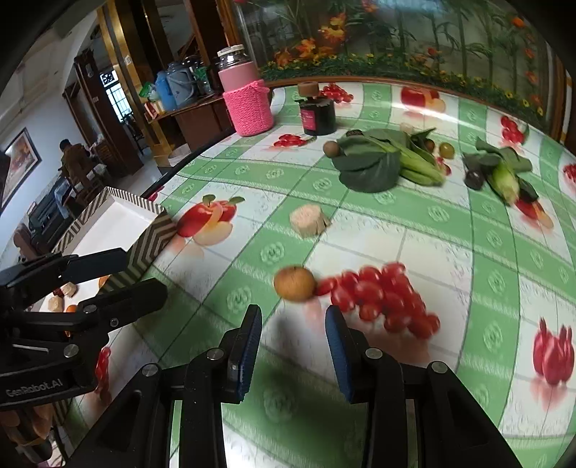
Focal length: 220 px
the brown round fruit at (295, 283) camera distance ... 5.5 inches
required jaw opening for the brown round fruit at (295, 283) ... 1.1 inches
